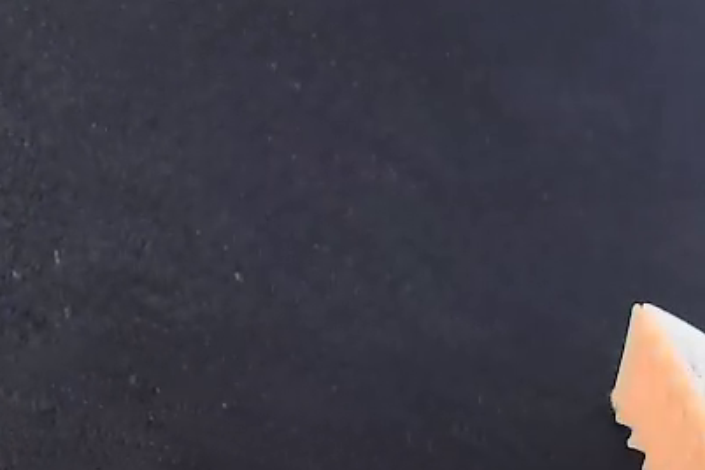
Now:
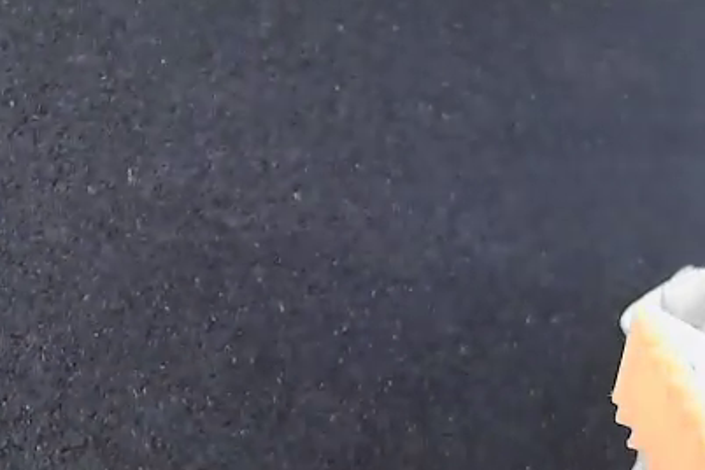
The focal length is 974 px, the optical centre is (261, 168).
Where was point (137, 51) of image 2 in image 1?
[64, 112]
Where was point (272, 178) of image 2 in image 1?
[211, 255]
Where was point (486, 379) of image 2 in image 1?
[441, 469]
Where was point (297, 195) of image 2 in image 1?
[240, 276]
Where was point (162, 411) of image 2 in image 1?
out of view
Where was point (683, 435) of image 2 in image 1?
on the gripper
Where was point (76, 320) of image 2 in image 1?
[5, 421]
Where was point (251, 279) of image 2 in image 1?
[190, 371]
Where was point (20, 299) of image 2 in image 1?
out of view
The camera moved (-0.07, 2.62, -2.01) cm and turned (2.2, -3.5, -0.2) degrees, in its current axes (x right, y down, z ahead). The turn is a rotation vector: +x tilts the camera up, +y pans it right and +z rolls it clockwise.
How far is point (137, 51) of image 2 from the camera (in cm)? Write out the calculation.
Same point in image 1: (64, 112)
Lens distortion: small
Without the rotation = (64, 112) rotated by (-2.2, 3.5, 0.2) degrees = (126, 149)
Parallax in y = 149 - 51 = 98 px
Pixels from centre = 149 - 168 = -19 px
Depth = (focal length · move down - pixels from centre · move ahead) / parallax = (974 · 2.62 - (-19) · (-2.01)) / 98 = (2551.88 - 38.19) / 98 = 2513.69 / 98 = 25.6 cm
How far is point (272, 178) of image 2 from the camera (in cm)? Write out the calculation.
Same point in image 1: (211, 255)
Lens distortion: small
Without the rotation = (211, 255) rotated by (-2.2, 3.5, 0.2) degrees = (270, 293)
Parallax in y = 293 - 178 = 115 px
Pixels from centre = 293 - 168 = 125 px
Depth = (focal length · move down - pixels from centre · move ahead) / parallax = (974 · 2.62 - 125 · (-2.01)) / 115 = (2551.88 - (-251.25)) / 115 = 2803.13 / 115 = 24.4 cm
